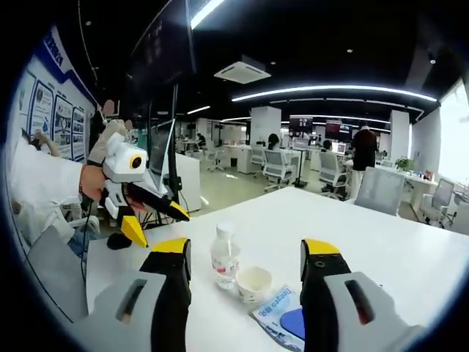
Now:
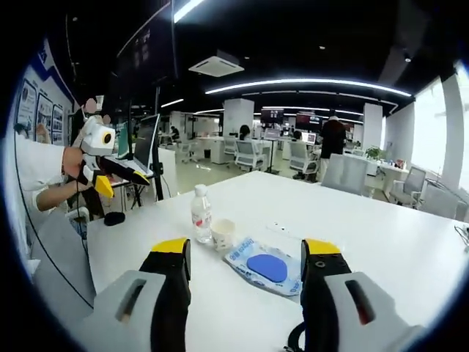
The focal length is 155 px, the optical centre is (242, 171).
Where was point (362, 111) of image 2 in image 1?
[389, 118]
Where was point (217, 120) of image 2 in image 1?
[244, 128]
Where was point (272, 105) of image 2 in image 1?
[299, 114]
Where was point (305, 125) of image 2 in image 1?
[335, 135]
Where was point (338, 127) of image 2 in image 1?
[371, 138]
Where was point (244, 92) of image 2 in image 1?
[271, 99]
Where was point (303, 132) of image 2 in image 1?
[333, 142]
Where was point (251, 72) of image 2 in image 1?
[278, 79]
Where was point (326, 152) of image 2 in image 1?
[359, 165]
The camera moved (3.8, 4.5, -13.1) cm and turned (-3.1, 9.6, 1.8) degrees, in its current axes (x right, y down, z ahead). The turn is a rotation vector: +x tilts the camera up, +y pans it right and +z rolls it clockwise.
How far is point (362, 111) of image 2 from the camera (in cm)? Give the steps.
Same point in image 1: (389, 118)
Lens distortion: too large to triangulate
Estimated depth ≈ 413.9 cm
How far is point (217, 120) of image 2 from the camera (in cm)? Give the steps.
Same point in image 1: (244, 128)
Lens distortion: small
Corrected for the turn = (244, 128) rotated by (3.1, -9.6, -1.8) degrees = (216, 119)
Disparity in x = 216 − 217 = -1 px, too small to triangulate
Estimated depth ≈ 563.0 cm
